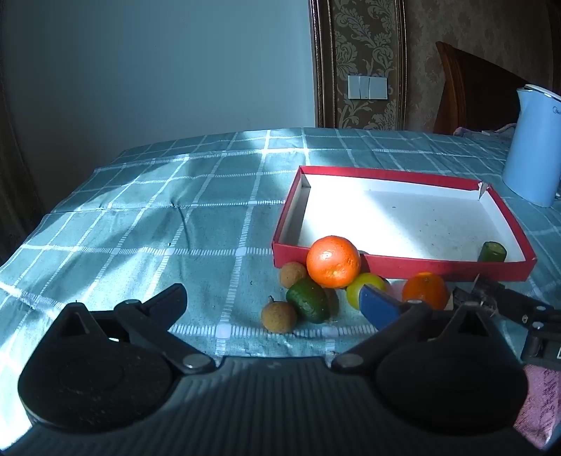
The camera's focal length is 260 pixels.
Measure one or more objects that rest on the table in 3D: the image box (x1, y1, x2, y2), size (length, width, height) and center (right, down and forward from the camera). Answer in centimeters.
- brown longan fruit: [261, 301, 297, 334]; [2.8, 2.1, 2.5]; [-0.1, 7.5, 20.3] cm
- green avocado: [286, 276, 330, 323]; [3.6, 2.5, 2.8]; [2.5, 6.5, 21.2] cm

